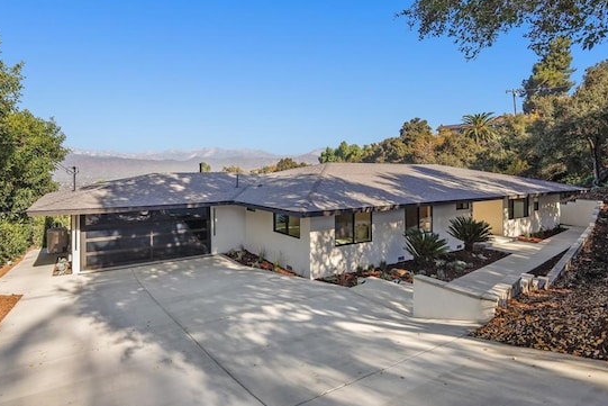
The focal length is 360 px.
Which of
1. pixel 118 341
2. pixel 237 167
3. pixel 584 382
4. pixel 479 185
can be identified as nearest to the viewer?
pixel 584 382

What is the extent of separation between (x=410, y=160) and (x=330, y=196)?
115 feet

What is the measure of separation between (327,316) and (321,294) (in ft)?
5.36

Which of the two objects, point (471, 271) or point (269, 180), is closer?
point (471, 271)

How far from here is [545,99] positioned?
25.5 metres

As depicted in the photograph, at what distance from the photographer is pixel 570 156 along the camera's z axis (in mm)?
24044

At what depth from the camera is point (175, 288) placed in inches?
374

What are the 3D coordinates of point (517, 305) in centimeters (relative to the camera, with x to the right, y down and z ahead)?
(398, 190, 673)

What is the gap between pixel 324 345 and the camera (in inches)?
227

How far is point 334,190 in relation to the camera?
11.7 m

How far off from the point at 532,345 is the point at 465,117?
50.5 metres

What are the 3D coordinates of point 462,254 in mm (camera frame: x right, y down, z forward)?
(5320, 1731, 12089)

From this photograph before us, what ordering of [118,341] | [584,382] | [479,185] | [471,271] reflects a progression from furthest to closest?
[479,185] > [471,271] > [118,341] > [584,382]

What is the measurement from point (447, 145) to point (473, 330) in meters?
41.5

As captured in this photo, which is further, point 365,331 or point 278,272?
point 278,272

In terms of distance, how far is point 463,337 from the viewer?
5.73m

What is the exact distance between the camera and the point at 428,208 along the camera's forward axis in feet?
43.2

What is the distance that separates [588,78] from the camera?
29.9 metres

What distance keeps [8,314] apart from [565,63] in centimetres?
6815

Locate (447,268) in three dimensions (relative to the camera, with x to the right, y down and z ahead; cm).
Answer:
(432, 195, 1082)

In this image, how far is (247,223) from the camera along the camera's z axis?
1412 cm

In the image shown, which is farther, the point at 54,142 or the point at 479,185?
the point at 54,142

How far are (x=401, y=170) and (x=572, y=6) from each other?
1144 cm
